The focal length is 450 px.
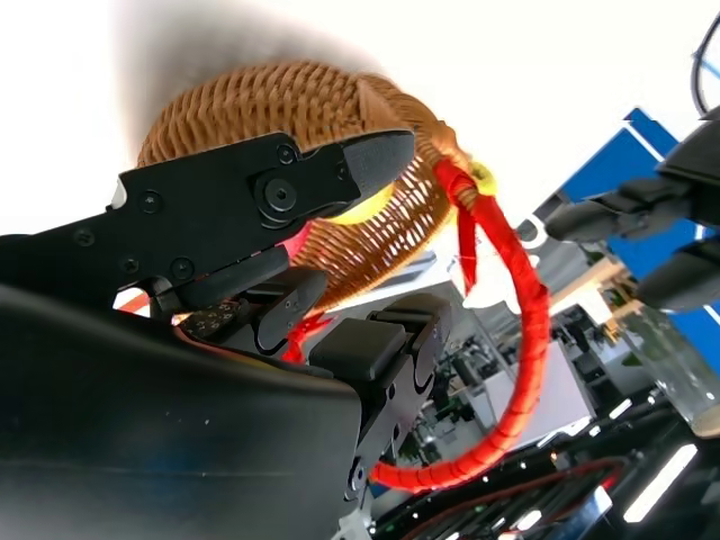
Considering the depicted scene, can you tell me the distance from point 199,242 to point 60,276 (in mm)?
21

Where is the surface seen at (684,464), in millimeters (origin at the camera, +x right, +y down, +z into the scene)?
(2764, 1644, 3769)

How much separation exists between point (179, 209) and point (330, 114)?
0.129 meters

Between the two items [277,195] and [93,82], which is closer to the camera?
[277,195]

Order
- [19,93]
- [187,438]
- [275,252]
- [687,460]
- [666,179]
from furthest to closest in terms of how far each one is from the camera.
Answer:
1. [687,460]
2. [666,179]
3. [19,93]
4. [275,252]
5. [187,438]

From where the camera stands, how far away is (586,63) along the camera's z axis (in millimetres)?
367

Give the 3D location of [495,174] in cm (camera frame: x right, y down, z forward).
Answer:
(13.8, -10.2, 46.2)

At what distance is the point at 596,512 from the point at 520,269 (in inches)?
169.61

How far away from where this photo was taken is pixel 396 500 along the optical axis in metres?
4.716

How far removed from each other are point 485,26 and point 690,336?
104.6 cm

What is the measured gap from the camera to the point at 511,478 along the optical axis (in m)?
4.765

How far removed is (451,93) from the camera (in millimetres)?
315

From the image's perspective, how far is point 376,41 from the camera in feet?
0.809

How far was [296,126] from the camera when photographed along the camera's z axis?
0.190m

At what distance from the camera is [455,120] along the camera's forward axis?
0.344m

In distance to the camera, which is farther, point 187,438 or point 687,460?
point 687,460

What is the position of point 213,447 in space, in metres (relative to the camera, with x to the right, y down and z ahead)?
(-0.022, 0.026, 0.065)

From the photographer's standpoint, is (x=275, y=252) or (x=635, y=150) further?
(x=635, y=150)

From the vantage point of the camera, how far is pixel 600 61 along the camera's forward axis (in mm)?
373

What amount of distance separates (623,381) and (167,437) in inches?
212.30

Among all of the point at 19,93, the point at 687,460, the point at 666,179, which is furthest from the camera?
the point at 687,460

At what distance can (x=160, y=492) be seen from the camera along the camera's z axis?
0.061 metres
